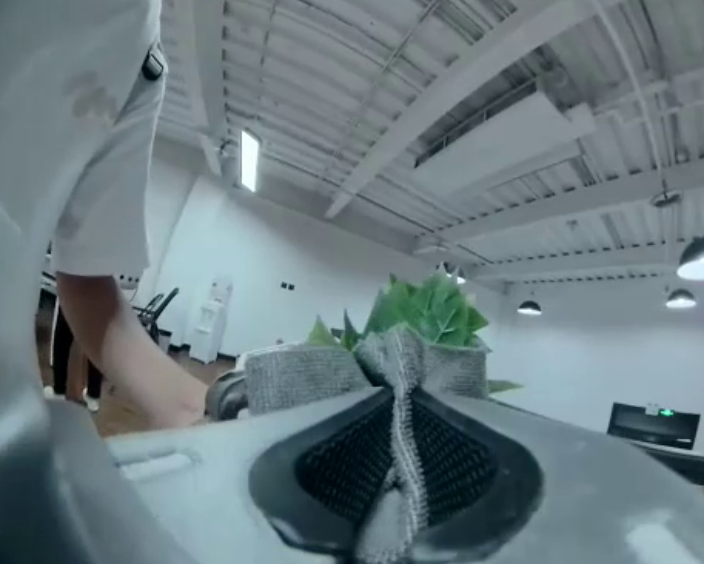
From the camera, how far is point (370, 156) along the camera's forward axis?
2.251 meters

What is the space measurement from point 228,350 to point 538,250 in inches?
212.96

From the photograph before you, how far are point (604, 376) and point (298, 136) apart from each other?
6.656m

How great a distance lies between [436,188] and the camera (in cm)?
215.9

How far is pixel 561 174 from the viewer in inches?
61.44

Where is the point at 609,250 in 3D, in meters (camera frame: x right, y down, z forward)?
(3.999, -0.465, 2.252)

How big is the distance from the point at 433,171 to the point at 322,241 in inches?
92.27

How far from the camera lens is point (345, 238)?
400.3 centimetres

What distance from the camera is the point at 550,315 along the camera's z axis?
414.7cm

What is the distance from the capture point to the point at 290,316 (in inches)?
147.76

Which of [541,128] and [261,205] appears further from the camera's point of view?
[261,205]

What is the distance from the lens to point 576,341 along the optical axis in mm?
3453

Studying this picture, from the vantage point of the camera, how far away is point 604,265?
2317 millimetres

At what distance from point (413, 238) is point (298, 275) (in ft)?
7.488

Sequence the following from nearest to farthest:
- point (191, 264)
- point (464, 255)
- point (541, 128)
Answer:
point (541, 128)
point (191, 264)
point (464, 255)

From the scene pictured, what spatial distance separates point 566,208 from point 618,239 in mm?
1606

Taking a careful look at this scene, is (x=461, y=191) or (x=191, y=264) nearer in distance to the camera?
(x=461, y=191)

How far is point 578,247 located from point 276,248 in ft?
16.180

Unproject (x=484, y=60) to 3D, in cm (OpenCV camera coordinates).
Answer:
(65.3, -122.6, 81.9)

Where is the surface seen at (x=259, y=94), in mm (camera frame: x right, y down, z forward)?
(-1019, -1829, 1940)

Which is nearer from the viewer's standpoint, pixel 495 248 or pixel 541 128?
pixel 541 128

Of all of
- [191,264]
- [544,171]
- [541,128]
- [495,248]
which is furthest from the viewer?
[495,248]

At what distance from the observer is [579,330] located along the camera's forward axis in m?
3.431
